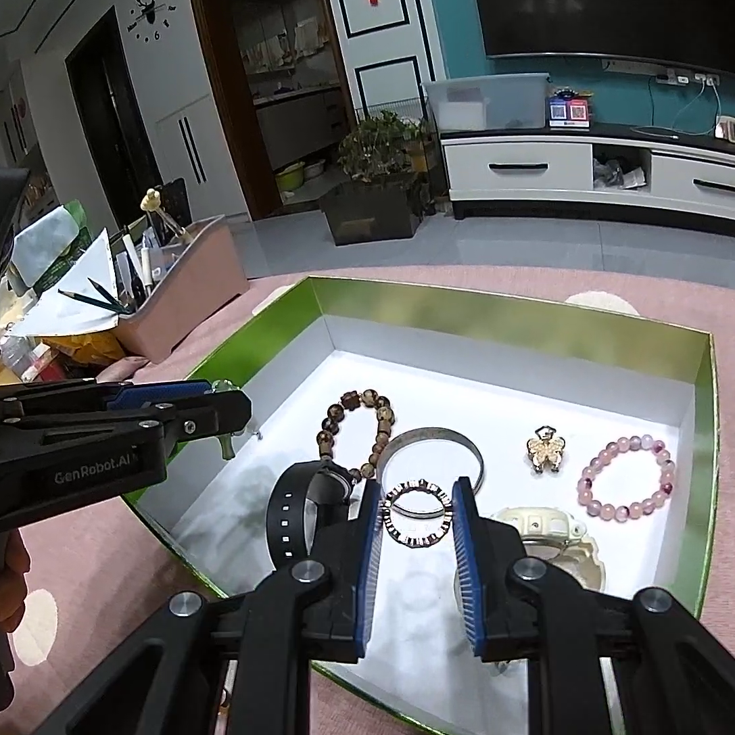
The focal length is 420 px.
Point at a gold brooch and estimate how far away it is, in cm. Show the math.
Location: (544, 447)
Edge pixels: (546, 426), (546, 468)
Size in pixels = 468 − 426 = 42 px
Physical size ≈ 2.3 cm
Depth = focal length × physical size ÷ size in pixels = 420 × 2.3 ÷ 42 = 23.0 cm
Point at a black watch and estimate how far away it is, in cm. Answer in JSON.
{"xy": [311, 496], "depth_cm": 18.3}
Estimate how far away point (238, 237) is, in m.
2.257
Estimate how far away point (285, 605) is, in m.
0.066
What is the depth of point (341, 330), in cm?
32.3
